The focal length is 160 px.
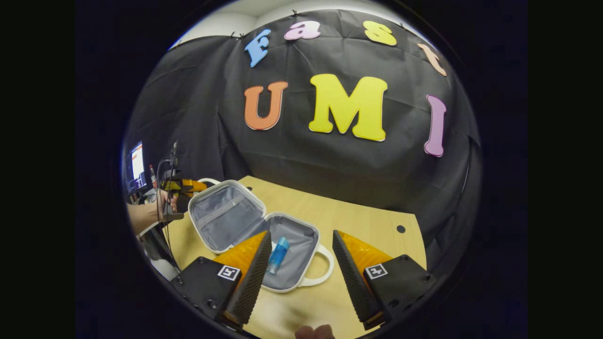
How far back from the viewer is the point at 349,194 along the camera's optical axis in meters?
0.817

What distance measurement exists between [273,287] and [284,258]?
12.4cm

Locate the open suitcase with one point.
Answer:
(235, 214)

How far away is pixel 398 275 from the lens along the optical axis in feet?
0.200

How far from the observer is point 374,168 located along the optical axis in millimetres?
697

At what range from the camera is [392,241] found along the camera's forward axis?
1.706ft

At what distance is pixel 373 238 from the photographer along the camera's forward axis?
0.545m

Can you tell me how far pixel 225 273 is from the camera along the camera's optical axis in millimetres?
69

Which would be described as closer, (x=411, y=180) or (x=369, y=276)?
(x=369, y=276)

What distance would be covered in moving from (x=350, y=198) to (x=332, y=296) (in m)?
0.607

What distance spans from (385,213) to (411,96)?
0.685m

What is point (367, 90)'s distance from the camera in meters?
0.548

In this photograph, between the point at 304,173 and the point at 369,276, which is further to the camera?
the point at 304,173

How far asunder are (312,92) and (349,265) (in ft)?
2.746

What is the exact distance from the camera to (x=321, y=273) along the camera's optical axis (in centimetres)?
40.4

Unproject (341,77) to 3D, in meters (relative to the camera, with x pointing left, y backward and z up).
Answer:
(-0.212, -0.572, 0.596)

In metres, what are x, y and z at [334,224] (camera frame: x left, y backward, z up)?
(-0.157, -0.634, -0.200)

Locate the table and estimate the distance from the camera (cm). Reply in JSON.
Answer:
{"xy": [377, 226], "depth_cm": 61.4}

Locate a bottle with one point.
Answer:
(277,254)

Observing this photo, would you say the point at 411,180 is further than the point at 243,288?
Yes
